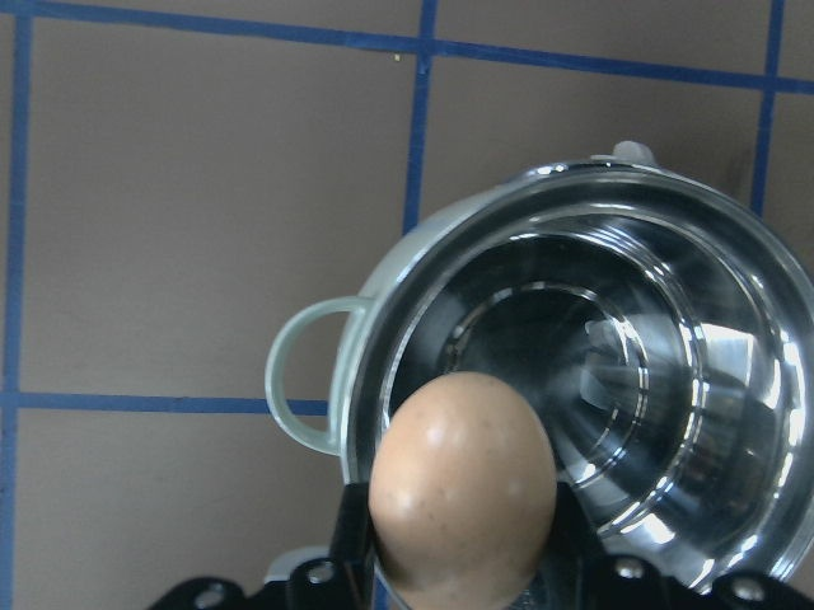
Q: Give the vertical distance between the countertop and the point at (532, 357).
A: 4.9 cm
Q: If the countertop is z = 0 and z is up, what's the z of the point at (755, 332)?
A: 10.6 cm
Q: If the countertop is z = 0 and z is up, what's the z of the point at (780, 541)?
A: 13.3 cm
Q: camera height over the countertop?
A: 39.4 cm
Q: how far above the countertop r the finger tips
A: 24.0 cm
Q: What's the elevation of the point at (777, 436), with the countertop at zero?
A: 11.6 cm
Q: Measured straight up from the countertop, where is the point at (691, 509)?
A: 9.7 cm
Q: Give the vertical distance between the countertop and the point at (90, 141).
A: 0.0 cm
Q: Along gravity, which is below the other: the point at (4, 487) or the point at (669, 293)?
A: the point at (4, 487)
